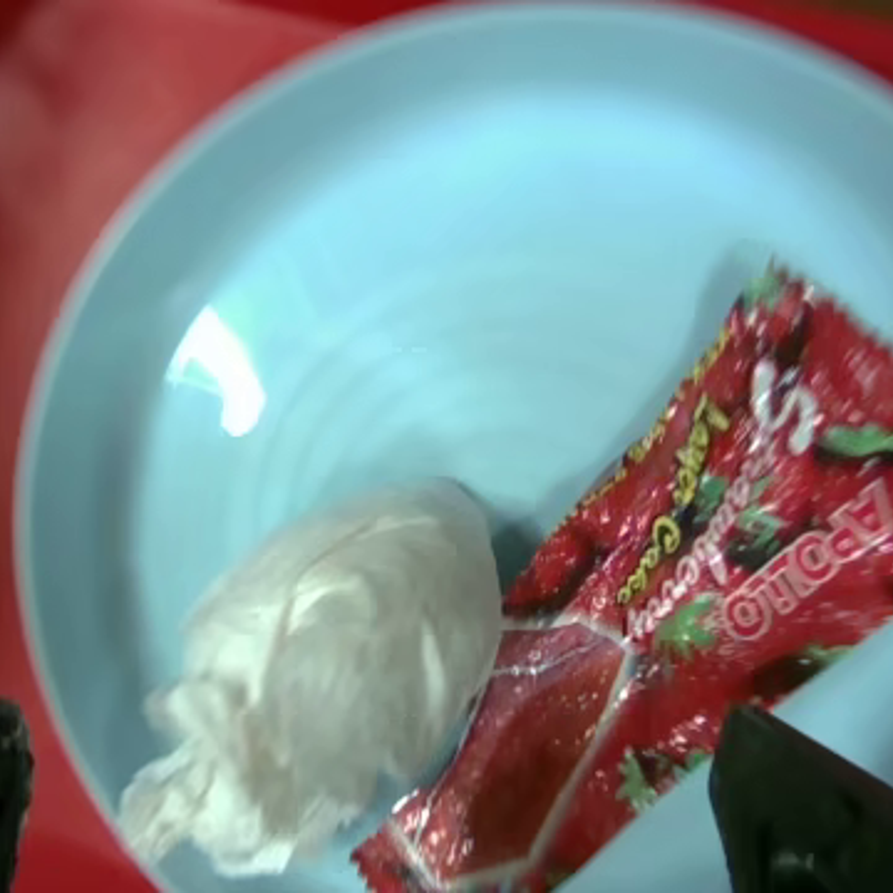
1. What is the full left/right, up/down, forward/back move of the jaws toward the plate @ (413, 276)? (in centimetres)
Right: 1 centimetre, up: 4 centimetres, forward: 8 centimetres
